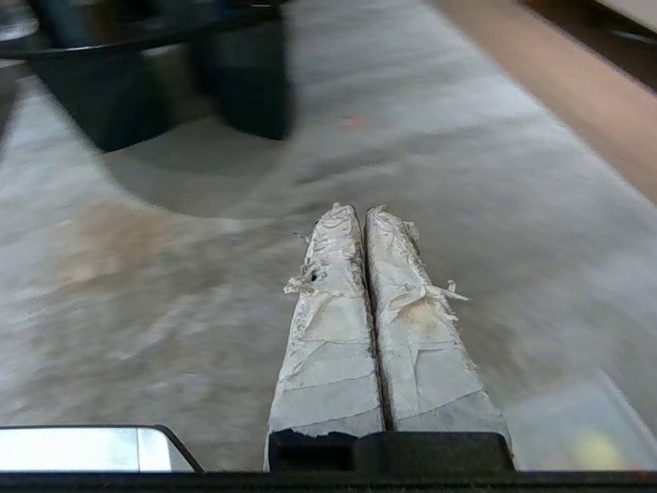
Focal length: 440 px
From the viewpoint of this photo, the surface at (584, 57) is 4.4 ft away.
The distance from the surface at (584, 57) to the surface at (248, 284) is 4.1 ft.
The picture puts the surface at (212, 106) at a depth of 4.3 ft.
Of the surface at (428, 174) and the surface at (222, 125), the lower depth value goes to the surface at (428, 174).
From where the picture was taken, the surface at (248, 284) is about 2.9 ft away.
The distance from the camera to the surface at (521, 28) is 4.9 ft.
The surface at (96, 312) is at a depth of 2.8 ft.
